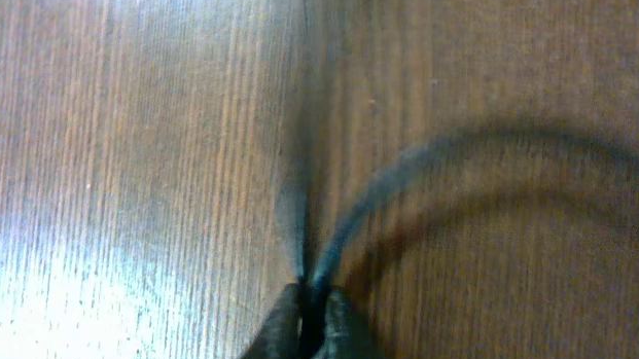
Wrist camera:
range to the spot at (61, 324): 11.0 centimetres
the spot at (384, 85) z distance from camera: 9.9 centimetres
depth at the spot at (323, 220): 10.1 centimetres
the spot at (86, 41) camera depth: 11.0 centimetres
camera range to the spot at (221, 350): 10.4 centimetres
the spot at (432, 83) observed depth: 9.7 centimetres
